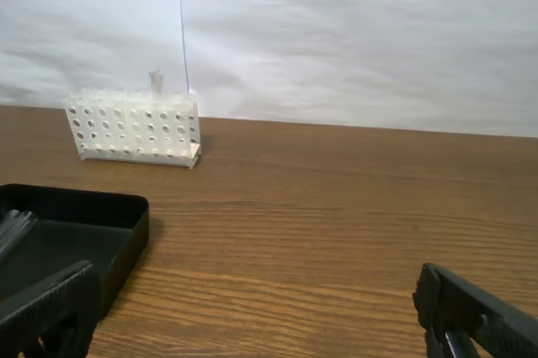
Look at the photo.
- the black tray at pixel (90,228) along-axis offset from the gripper tips (metres): 0.217
- sideways offset of the black tray from fingertips (metres): 0.190 left
